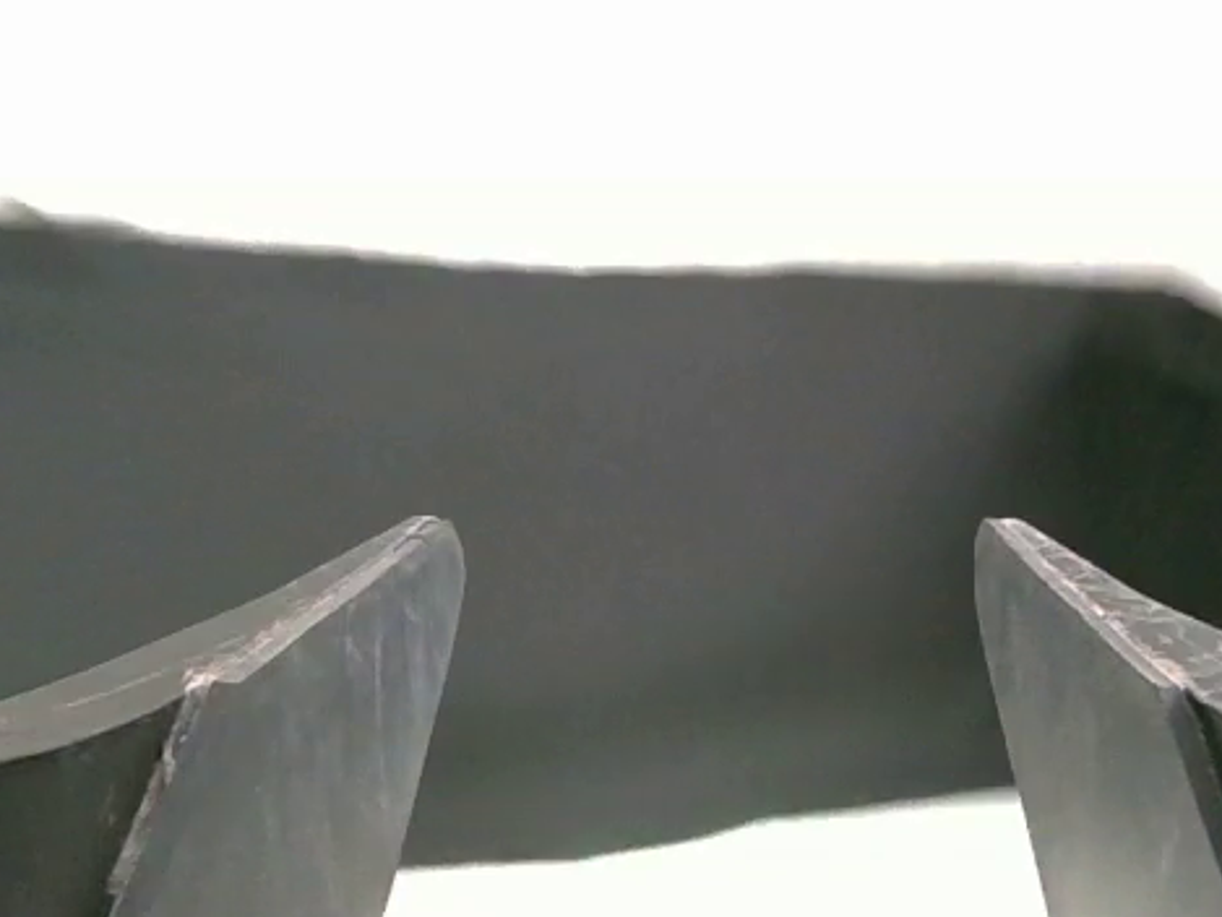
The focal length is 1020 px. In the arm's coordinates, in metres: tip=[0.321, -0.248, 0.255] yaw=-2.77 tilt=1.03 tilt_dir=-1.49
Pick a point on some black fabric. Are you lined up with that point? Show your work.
Black fabric: pixel (720, 488)
Going straight down, the gripper lands at: (442, 515)
Gap right in the picture ≈ 0.110 m
Gap up in the picture ≈ 0.010 m
Picture right, in the arm's axes = (cos(yaw), sin(yaw)) = (cos(-2.77), sin(-2.77)) = (-0.932, -0.363)
Picture up, in the arm's axes = (-sin(yaw), cos(yaw)) = (0.363, -0.932)
Move = gap right × picture right + gap up × picture up = 0.110 × (-0.932, -0.363) + 0.010 × (0.363, -0.932) = (-0.099, -0.049) m
New position = tip + move = (0.321, -0.248) + (-0.099, -0.049) = (0.222, -0.297) m
Length of the move = √((-0.099)² + (-0.049)²) = 0.110 m
Lined up (within 0.02 m)? 0.110 ≥ 0.02, so no
